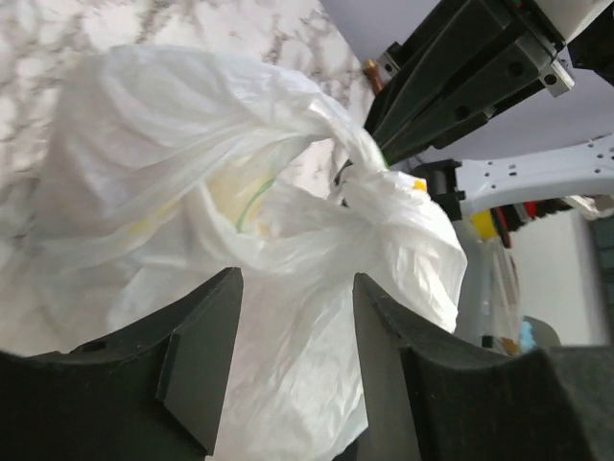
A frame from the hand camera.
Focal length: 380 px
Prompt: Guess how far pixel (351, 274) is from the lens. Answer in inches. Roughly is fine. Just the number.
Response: 8

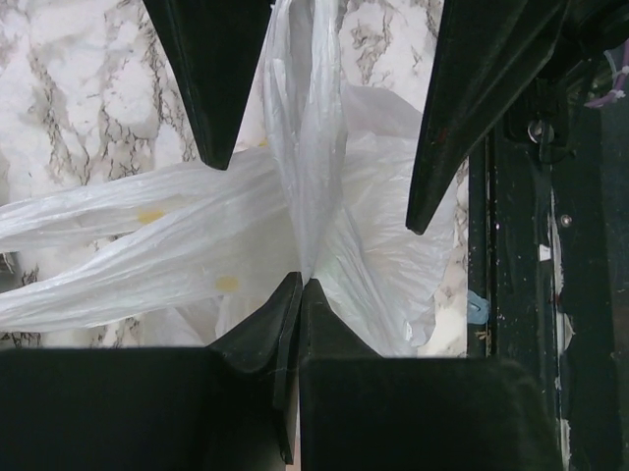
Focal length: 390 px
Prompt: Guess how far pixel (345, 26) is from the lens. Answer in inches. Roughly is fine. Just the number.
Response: 16

